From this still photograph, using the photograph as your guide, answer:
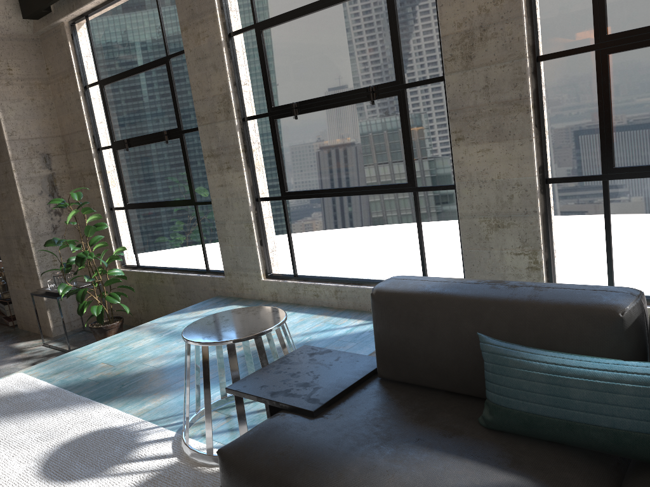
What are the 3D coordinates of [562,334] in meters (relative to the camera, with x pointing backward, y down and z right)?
(-1.46, 0.24, 0.61)

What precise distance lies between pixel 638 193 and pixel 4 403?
3.52 metres

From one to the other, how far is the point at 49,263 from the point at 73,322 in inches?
27.8

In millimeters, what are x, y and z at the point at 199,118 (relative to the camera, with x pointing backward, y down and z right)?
(-4550, -1013, -1013)

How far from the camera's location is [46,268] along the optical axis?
19.6ft

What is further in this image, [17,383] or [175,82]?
[175,82]

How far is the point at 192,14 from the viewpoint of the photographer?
14.2ft

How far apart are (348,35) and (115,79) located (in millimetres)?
2760

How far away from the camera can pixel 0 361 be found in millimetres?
5481

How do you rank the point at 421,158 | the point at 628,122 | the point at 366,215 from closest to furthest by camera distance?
1. the point at 628,122
2. the point at 421,158
3. the point at 366,215

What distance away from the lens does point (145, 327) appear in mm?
4269

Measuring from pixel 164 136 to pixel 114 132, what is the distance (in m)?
0.88

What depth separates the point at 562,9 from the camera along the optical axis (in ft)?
8.99

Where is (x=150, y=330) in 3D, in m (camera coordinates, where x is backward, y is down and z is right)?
(-4.16, 0.65, -1.29)

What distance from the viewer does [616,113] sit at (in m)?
2.69

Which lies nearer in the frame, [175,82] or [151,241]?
[175,82]

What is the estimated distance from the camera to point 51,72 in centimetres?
591

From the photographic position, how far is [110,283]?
5.43 m

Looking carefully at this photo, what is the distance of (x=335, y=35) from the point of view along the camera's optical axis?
3616mm

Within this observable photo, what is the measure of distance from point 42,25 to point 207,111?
8.40 ft

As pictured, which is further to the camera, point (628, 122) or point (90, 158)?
point (90, 158)

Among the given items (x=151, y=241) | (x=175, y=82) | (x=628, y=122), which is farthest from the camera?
(x=151, y=241)

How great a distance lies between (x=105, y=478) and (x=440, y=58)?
2684 mm
